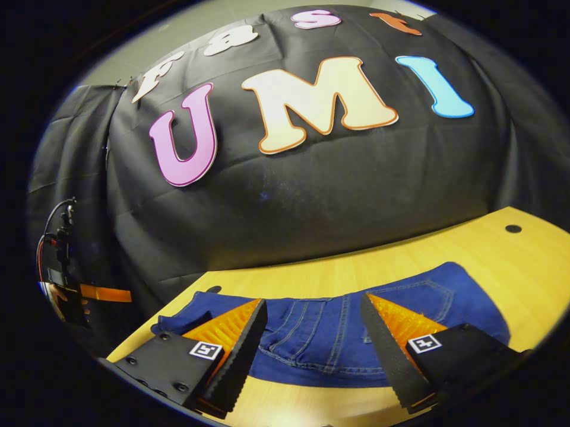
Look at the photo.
the point at (401, 105) farther than the point at (230, 332) by	250 mm
lens-to-point at (173, 165) distance	507 mm
the point at (371, 250) depth (from camera)	470 mm
the point at (353, 333) z-depth	186 mm
the point at (221, 324) camera range	99 mm
estimated depth of the point at (211, 264)	624 mm
the point at (353, 333) ↔ the point at (221, 324) distance	182 mm
